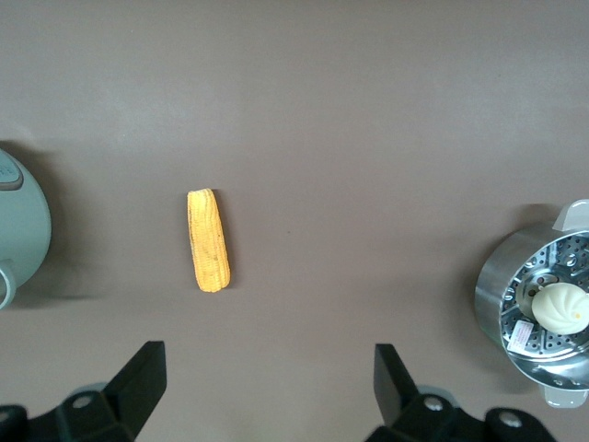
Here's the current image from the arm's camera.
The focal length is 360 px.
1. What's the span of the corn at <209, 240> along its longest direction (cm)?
roughly 15.5 centimetres
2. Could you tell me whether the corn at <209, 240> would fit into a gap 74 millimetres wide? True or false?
true
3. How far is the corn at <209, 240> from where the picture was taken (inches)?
roughly 20.6 inches
